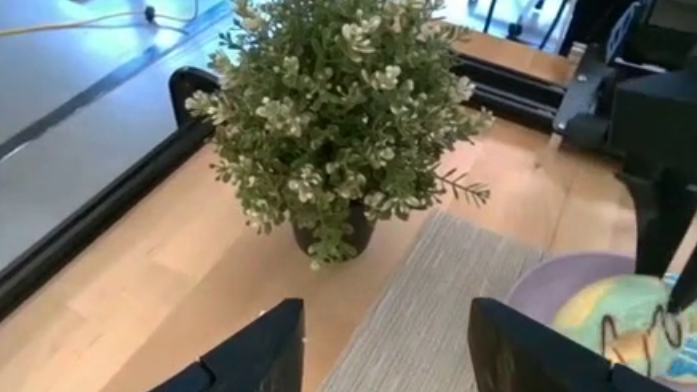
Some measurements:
From the lens, the surface at x=154, y=124 is about 209 cm away.
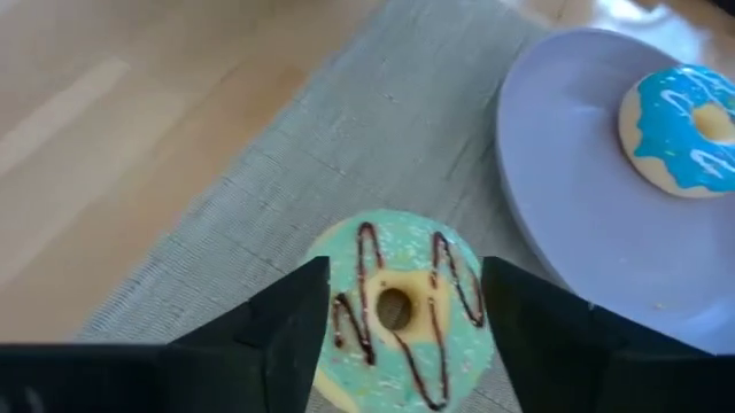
From the lens, the surface at x=207, y=160 is about 17 cm away.
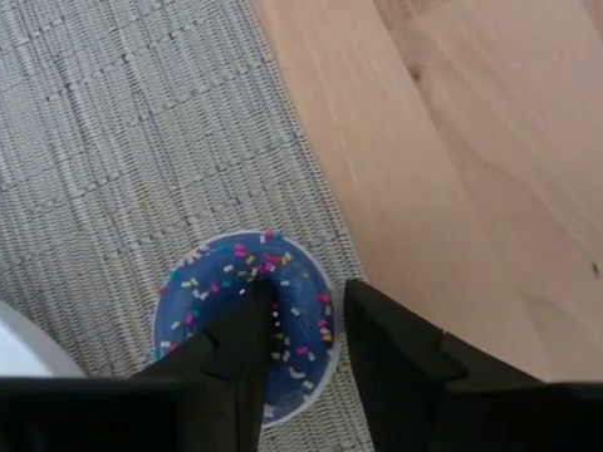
From the lens, the surface at x=320, y=296 is about 9 cm away.
